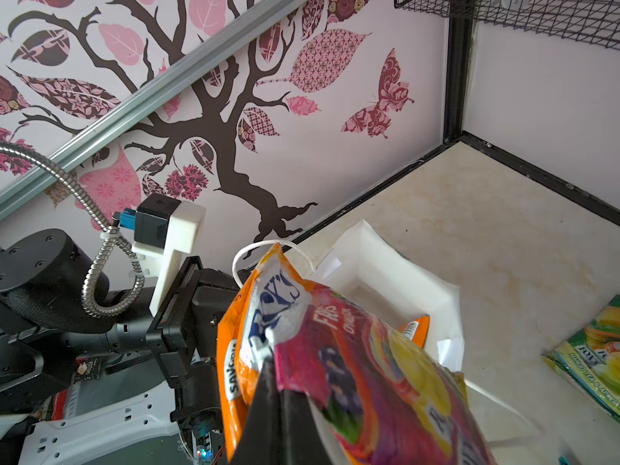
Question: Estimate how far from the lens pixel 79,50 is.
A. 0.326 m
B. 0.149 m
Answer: A. 0.326 m

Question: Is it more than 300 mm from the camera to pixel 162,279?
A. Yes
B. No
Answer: B. No

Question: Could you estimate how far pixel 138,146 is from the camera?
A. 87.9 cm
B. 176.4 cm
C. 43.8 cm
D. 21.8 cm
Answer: C. 43.8 cm

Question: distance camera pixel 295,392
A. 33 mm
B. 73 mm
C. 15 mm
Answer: B. 73 mm

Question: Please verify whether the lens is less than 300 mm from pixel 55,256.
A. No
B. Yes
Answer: B. Yes

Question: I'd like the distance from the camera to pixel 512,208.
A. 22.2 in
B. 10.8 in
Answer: A. 22.2 in

